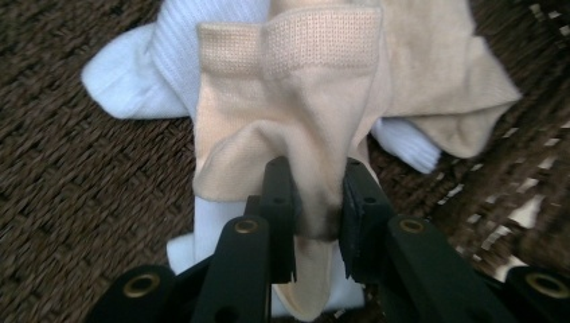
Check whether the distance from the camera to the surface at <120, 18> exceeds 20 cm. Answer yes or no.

No

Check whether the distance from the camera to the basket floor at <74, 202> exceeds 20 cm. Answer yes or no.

No

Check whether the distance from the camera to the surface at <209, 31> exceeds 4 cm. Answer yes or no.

Yes

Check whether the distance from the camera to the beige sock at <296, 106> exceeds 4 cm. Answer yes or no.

Yes

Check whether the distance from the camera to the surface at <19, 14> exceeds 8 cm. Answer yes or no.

Yes

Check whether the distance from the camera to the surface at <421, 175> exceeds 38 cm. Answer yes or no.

No

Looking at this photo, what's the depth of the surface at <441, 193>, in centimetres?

17.4

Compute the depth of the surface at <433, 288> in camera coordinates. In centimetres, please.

5.1

